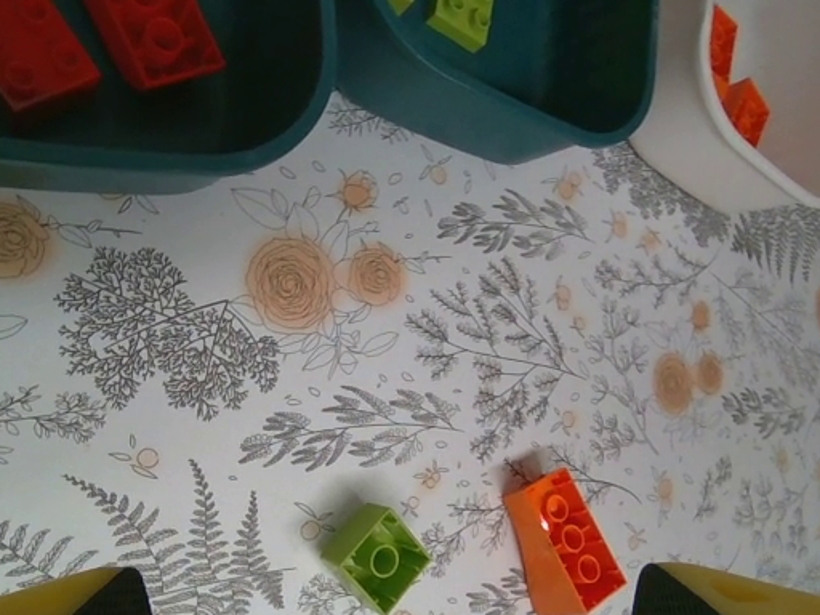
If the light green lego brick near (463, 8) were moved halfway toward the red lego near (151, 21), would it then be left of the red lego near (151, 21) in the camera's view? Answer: no
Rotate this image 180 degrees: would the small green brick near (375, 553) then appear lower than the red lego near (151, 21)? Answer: no
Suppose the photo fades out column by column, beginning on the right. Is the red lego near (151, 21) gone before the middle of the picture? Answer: no
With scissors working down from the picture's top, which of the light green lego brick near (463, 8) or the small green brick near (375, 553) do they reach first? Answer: the light green lego brick
